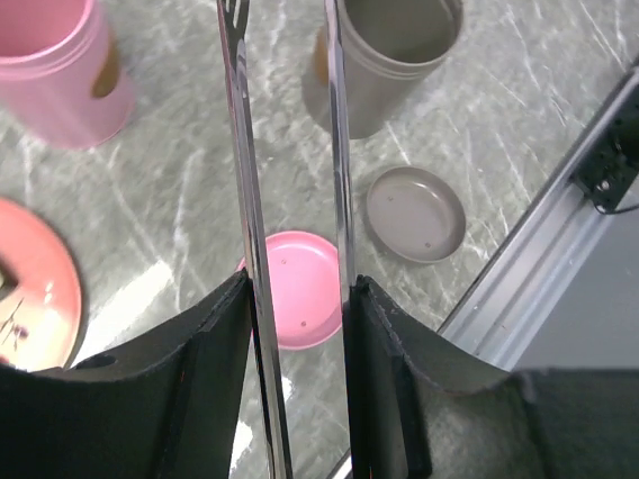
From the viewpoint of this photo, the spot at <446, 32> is 371 millimetres away.
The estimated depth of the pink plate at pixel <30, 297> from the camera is 382 millimetres.
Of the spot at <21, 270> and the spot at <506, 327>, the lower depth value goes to the spot at <21, 270>.
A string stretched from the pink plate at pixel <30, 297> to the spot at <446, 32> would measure 426 millimetres.
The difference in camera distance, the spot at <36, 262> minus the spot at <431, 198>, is -107 millimetres.
